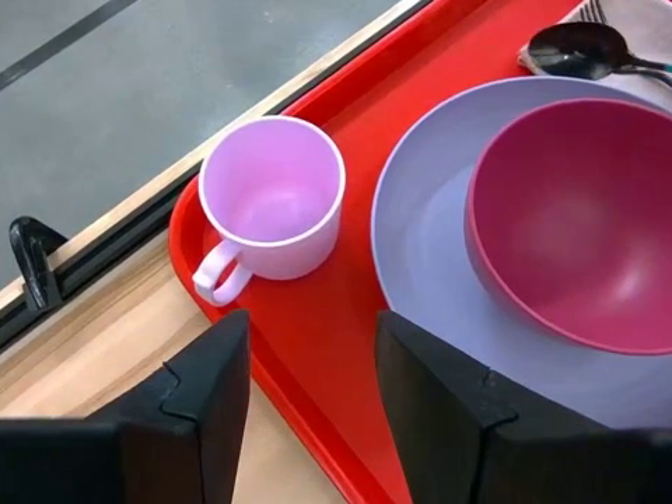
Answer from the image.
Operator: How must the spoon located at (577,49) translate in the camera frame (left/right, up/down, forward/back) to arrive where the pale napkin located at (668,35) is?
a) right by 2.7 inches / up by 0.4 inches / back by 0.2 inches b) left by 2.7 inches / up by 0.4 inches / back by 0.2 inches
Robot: a)
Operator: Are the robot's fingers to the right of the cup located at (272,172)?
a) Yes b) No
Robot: a)
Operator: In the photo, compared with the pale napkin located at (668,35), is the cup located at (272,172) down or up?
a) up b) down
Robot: b)
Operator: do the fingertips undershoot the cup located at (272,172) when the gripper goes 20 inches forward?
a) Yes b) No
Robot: b)
